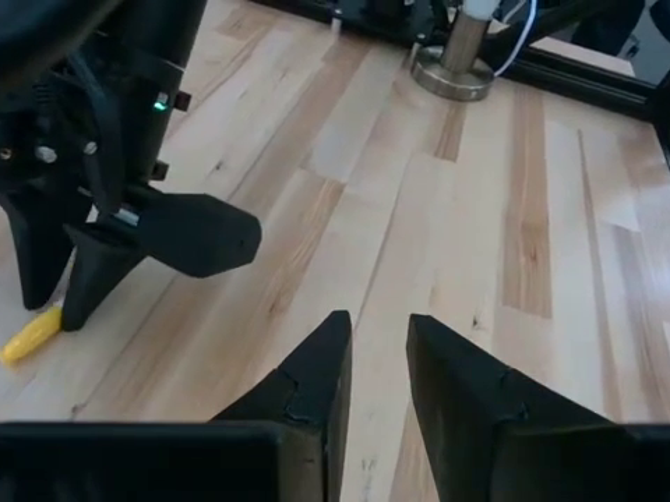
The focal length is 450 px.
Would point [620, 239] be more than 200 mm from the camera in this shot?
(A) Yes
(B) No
(A) Yes

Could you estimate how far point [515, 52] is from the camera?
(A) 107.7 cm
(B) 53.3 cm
(B) 53.3 cm

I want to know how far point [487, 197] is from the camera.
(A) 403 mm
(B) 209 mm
(A) 403 mm

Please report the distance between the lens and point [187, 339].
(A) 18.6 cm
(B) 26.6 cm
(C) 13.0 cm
(B) 26.6 cm

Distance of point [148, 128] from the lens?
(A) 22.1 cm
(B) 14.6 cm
(A) 22.1 cm

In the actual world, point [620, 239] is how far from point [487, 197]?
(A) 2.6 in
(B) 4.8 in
(B) 4.8 in

